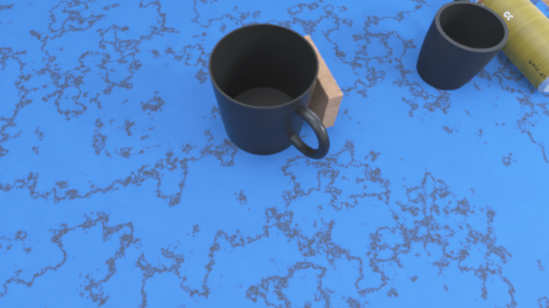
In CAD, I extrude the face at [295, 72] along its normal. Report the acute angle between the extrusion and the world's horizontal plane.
about 4°
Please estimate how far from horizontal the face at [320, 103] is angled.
about 90°
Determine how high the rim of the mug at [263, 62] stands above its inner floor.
about 3.4in
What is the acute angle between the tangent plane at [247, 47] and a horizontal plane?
about 87°
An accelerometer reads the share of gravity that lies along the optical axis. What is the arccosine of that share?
about 27°
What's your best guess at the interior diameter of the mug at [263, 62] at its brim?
about 3.6in
